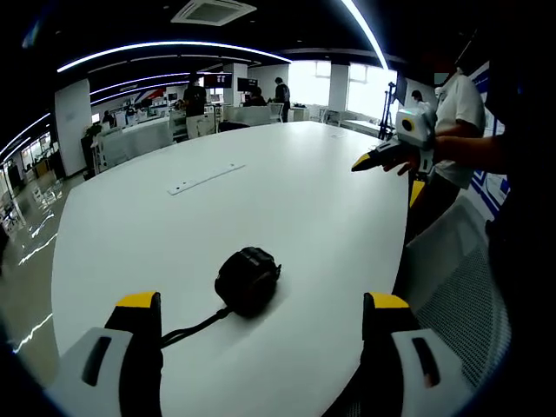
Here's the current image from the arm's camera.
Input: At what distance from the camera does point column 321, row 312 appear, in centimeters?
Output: 23.4cm
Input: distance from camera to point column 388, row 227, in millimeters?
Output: 403mm
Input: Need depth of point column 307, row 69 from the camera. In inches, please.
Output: 197.4in
